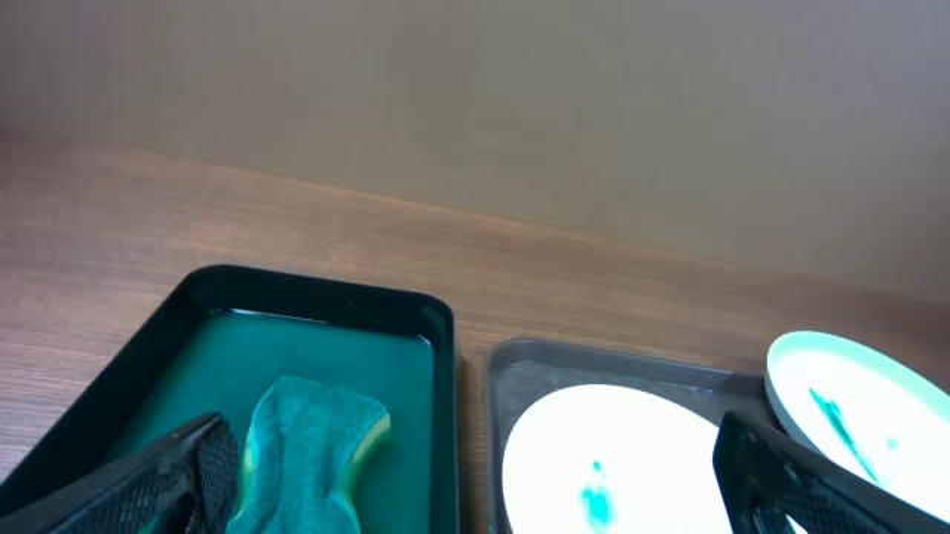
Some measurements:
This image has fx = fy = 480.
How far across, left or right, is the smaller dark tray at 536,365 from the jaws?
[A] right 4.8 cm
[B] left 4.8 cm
[A]
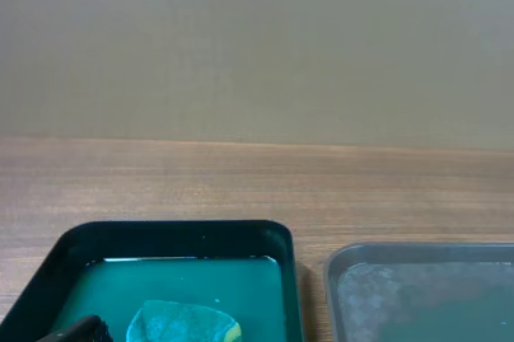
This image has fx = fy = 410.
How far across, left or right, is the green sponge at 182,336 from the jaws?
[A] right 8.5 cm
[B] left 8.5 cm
[B]
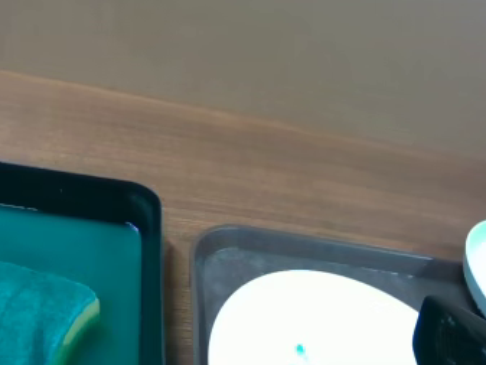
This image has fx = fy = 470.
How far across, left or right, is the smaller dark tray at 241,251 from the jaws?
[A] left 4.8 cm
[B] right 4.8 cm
[B]
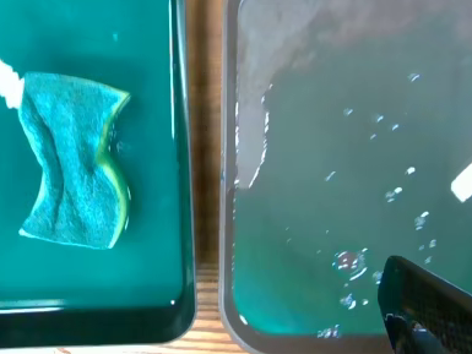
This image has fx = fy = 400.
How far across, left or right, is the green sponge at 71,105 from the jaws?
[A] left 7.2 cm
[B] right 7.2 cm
[A]
